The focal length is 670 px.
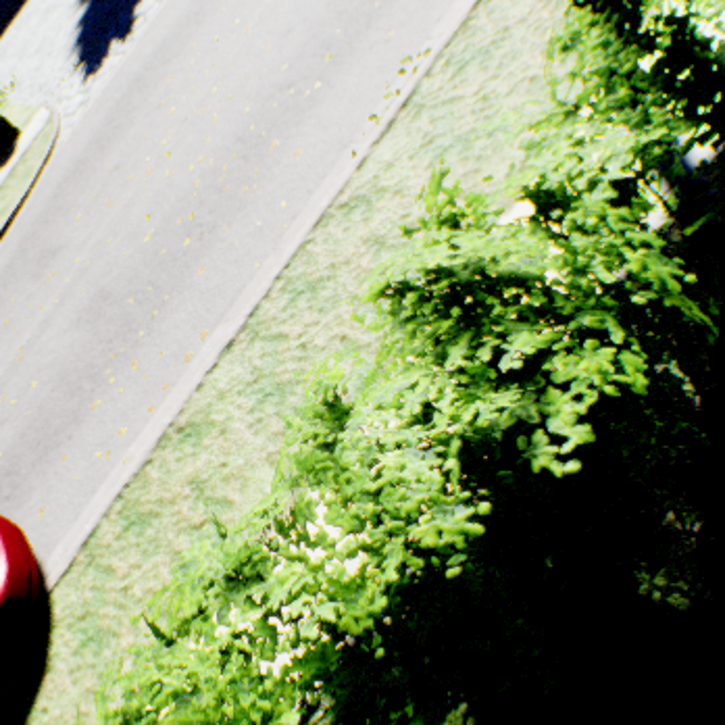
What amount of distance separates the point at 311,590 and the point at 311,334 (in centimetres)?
359

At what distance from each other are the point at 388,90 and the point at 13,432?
632 centimetres

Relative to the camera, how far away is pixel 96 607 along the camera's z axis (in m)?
5.62

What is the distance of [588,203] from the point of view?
283 cm

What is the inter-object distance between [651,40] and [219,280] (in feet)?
16.6

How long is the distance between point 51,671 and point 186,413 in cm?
266

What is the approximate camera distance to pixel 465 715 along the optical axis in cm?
351

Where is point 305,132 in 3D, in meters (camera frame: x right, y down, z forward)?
(-0.71, -2.67, 7.91)

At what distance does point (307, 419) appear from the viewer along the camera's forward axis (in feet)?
10.8

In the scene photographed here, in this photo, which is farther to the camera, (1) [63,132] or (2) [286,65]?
(1) [63,132]

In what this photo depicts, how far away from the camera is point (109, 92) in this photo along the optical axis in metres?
13.0

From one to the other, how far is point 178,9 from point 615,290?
12868mm

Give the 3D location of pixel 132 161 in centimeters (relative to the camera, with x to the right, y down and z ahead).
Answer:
(-376, -325, 1050)

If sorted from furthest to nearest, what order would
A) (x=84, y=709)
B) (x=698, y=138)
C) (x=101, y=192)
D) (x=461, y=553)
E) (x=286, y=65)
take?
1. (x=101, y=192)
2. (x=286, y=65)
3. (x=84, y=709)
4. (x=698, y=138)
5. (x=461, y=553)

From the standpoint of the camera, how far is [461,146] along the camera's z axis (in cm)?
607

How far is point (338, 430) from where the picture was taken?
10.3 ft

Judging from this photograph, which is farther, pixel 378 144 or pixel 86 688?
pixel 378 144

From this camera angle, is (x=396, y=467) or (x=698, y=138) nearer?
(x=396, y=467)

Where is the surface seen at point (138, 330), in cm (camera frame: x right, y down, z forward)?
(-274, -39, 782)

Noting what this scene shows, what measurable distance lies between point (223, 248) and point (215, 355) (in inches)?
66.2

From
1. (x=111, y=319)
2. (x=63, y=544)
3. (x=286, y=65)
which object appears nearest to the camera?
(x=63, y=544)

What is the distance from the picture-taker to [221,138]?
9056mm

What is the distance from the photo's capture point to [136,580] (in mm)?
5520
